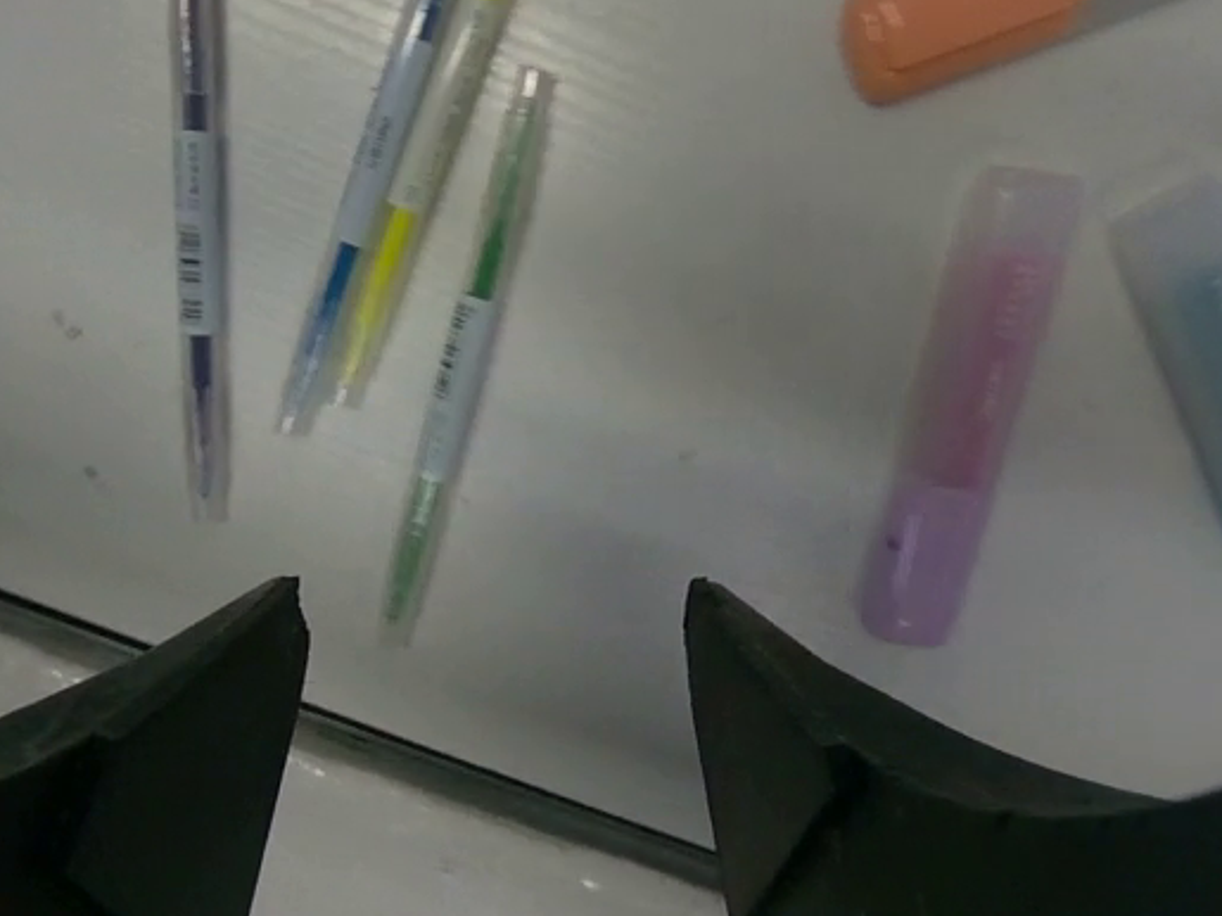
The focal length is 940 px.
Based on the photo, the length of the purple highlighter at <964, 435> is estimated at 11.4 centimeters.
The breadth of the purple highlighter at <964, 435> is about 2.3 centimeters.
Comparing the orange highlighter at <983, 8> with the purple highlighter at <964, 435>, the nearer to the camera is the orange highlighter.
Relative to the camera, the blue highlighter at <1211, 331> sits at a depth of 20.7 centimeters.
